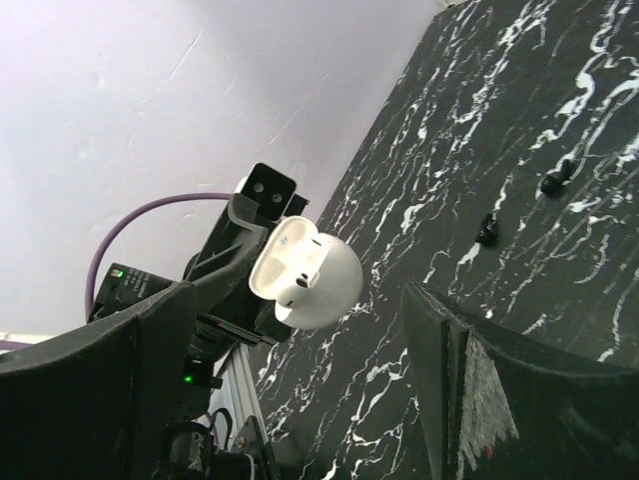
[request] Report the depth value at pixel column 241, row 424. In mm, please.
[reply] 627 mm
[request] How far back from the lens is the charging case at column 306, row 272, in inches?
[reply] 7.1 in
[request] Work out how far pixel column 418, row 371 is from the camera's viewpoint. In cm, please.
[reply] 12.6 cm
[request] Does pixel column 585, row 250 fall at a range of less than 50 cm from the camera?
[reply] Yep
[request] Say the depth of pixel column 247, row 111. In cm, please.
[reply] 66.9 cm
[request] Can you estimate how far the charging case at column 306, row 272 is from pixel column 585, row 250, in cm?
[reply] 22.4 cm
